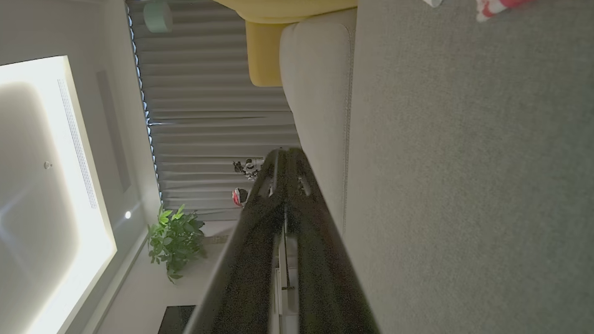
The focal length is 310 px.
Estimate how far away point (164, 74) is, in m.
3.789
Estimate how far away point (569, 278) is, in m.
0.120
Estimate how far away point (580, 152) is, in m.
0.114
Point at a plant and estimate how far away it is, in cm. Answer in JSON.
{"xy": [175, 235], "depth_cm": 354.2}
